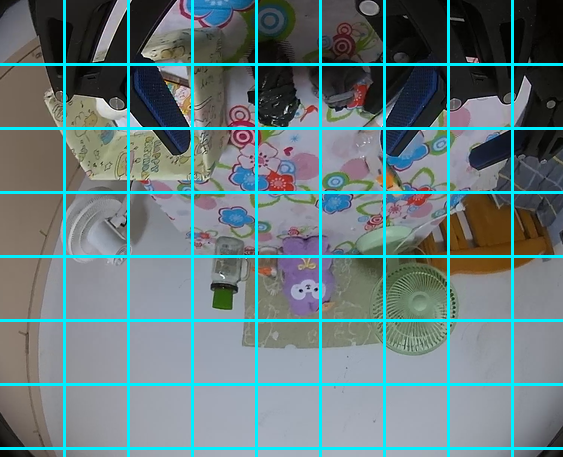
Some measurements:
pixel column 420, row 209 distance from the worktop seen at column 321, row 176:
0.27 m.
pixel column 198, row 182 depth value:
0.41 m.
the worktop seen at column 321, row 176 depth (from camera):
0.39 m.
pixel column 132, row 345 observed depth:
0.59 m.
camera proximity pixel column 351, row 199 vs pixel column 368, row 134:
Pixel column 368, row 134.
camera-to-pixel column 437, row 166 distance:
0.34 m.
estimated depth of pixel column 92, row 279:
0.70 m.
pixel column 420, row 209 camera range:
0.47 m.
